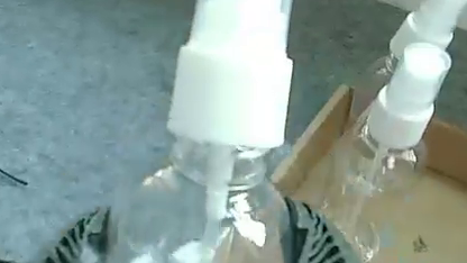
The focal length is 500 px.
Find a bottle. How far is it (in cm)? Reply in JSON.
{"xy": [379, 155], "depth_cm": 21.3}
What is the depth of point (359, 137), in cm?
22.2
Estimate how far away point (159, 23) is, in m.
0.433
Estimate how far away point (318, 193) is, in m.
0.314
